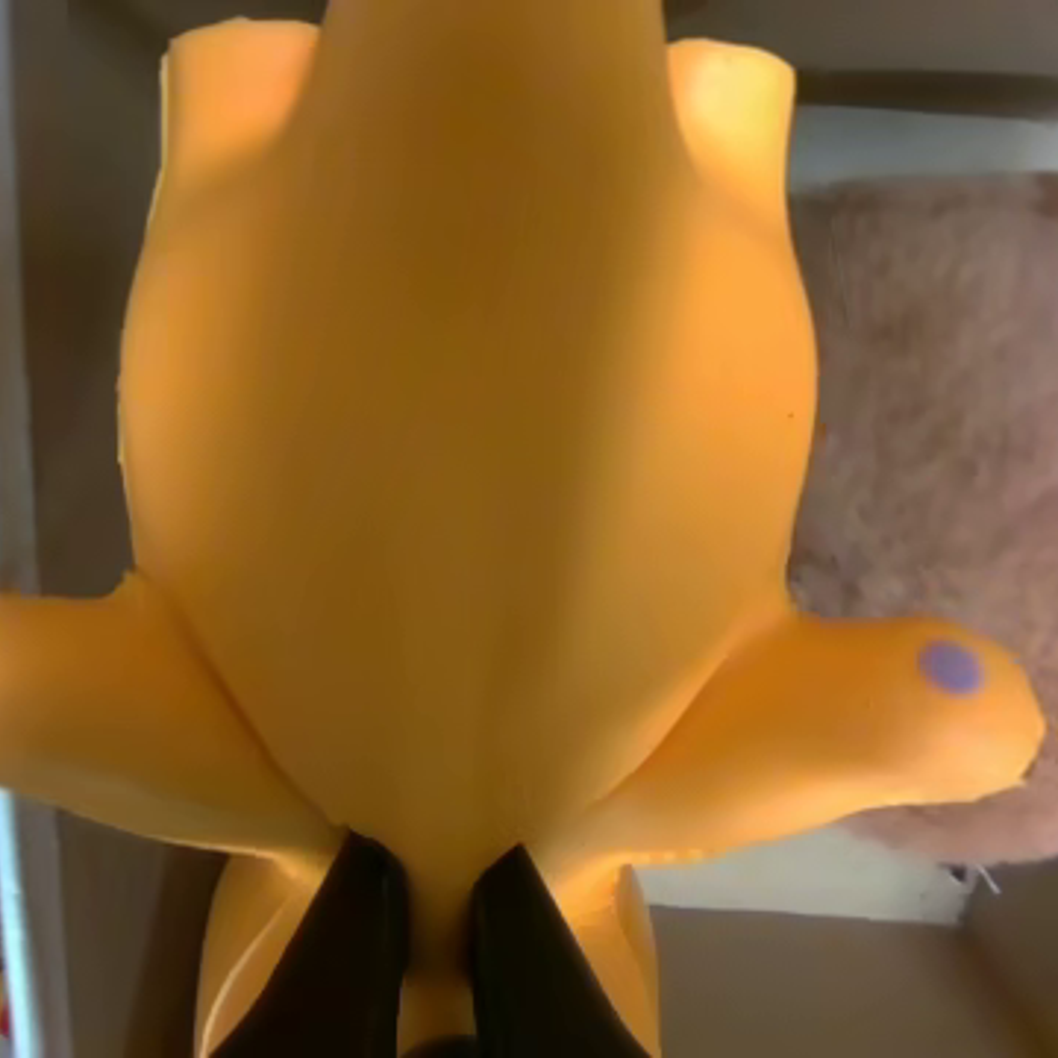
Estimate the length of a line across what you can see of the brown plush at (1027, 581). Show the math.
True size ≈ 9.3 cm
Opposite edges: (1025, 863), (1031, 178)
Size in the image = √((1031 - 1025)² + (863 - 178)²) = 685 px
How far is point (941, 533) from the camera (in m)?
0.119
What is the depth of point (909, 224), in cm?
12.3
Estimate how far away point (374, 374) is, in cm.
7.5
